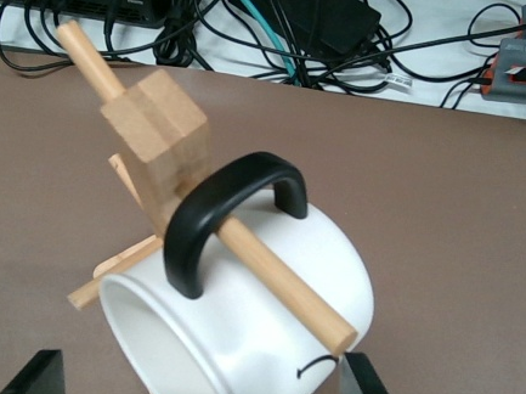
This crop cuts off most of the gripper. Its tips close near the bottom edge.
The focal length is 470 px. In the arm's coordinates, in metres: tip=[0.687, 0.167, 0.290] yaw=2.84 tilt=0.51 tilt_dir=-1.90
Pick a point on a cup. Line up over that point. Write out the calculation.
Cup: pixel (253, 328)
Going straight down, the gripper lands at: (202, 377)
Offset right in the image ≈ 0.018 m
Offset up in the image ≈ 0.015 m
Image right, in the arm's axes = (cos(yaw), sin(yaw)) = (cos(2.84), sin(2.84)) = (-0.955, 0.297)
Image up, in the arm's axes = (-sin(yaw), cos(yaw)) = (-0.297, -0.955)
Move = offset right × image right + offset up × image up = 0.018 × (-0.955, 0.297) + 0.015 × (-0.297, -0.955) = (-0.022, -0.009) m
Goal = tip + move = (0.687, 0.167) + (-0.022, -0.009) = (0.665, 0.158) m
Length of the move = √((-0.022)² + (-0.009)²) = 0.024 m
Lined up before the move (within 0.02 m)? 0.024 ≥ 0.02, so no
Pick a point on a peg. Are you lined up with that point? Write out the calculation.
Peg: pixel (280, 283)
Going straight down, the gripper lands at: (202, 377)
Offset right in the image ≈ 0.024 m
Offset up in the image ≈ 0.022 m
Image right, in the arm's axes = (cos(yaw), sin(yaw)) = (cos(2.84), sin(2.84)) = (-0.955, 0.297)
Image up, in the arm's axes = (-sin(yaw), cos(yaw)) = (-0.297, -0.955)
Move = offset right × image right + offset up × image up = 0.024 × (-0.955, 0.297) + 0.022 × (-0.297, -0.955) = (-0.029, -0.014) m
Goal = tip + move = (0.687, 0.167) + (-0.029, -0.014) = (0.658, 0.153) m
Length of the move = √((-0.029)² + (-0.014)²) = 0.032 m
Lined up (within 0.02 m)? 0.032 ≥ 0.02, so no
